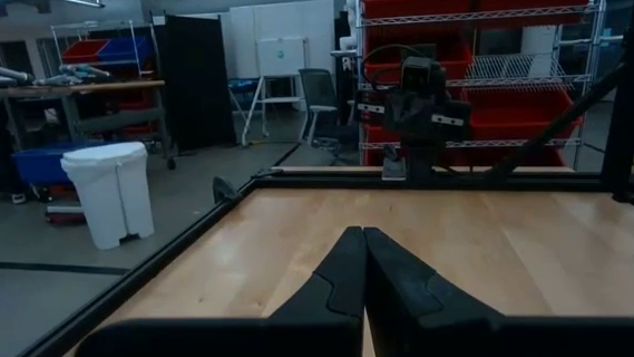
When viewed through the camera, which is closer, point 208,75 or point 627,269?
point 627,269

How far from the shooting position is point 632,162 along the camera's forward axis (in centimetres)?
63.3

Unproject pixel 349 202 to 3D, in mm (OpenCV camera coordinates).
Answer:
(63, 47, 701)

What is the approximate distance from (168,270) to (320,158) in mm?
3384

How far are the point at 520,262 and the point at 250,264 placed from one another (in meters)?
0.356

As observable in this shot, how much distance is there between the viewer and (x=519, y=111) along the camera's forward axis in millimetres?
1975

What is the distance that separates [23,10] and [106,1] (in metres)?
1.056

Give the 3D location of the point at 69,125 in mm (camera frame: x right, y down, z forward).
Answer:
(-2018, -431, 3001)

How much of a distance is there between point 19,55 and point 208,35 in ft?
8.980

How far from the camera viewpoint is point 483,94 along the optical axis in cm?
200.7

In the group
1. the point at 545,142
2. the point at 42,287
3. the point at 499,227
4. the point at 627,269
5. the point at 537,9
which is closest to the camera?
the point at 627,269

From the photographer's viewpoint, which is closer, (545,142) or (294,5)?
(545,142)

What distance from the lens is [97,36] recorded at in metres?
5.041

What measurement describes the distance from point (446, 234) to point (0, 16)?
6910mm

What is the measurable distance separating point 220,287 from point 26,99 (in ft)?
12.099

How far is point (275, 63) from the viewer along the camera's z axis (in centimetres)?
500.0

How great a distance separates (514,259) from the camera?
45.8cm

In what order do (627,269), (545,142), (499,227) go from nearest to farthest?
(627,269)
(499,227)
(545,142)

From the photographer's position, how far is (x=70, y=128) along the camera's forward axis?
3.008 metres

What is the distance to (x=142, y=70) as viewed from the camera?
4.658 m

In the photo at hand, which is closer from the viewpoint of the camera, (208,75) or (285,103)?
(208,75)

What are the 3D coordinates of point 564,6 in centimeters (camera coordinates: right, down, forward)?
(121.8, -84.8, 172.1)

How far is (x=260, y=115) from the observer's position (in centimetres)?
553.8
